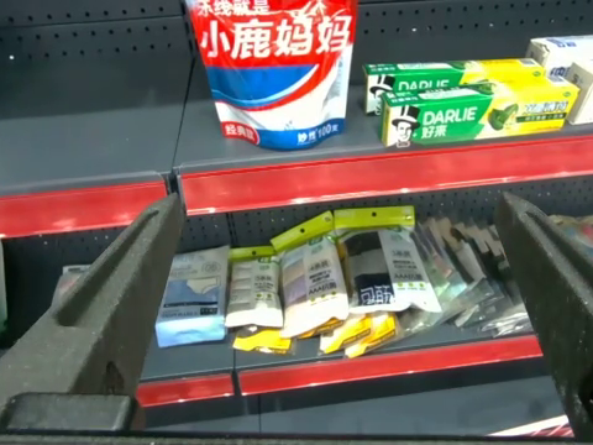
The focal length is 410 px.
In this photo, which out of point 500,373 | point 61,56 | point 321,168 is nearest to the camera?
point 321,168

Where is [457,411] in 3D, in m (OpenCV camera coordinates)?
(0.410, 0.480, 1.045)

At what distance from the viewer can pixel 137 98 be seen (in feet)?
1.676

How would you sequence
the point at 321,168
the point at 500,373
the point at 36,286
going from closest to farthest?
1. the point at 321,168
2. the point at 36,286
3. the point at 500,373

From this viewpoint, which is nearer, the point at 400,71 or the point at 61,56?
the point at 400,71

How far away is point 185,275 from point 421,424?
708mm

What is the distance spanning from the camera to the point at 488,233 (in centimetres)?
84.4

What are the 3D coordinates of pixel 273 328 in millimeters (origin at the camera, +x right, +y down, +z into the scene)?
(-40, 184, 719)

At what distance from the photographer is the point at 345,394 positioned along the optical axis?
1.031 metres

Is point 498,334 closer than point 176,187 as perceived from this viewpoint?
No

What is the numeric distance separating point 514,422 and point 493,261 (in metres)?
0.499

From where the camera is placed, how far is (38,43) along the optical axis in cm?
57.3

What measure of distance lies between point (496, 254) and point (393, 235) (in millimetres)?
224

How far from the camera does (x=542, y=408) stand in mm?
1041

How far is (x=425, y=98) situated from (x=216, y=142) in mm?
206

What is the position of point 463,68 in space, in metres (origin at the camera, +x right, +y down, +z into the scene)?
(0.173, -0.159, 0.423)

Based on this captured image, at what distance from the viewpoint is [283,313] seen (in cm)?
72.8

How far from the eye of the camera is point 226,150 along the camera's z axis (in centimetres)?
40.5

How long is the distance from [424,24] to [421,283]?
0.407 m

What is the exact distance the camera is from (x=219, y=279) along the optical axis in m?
0.754

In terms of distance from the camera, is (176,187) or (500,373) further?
(500,373)

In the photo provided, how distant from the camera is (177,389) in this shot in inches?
27.17

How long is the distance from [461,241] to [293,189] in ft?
1.784
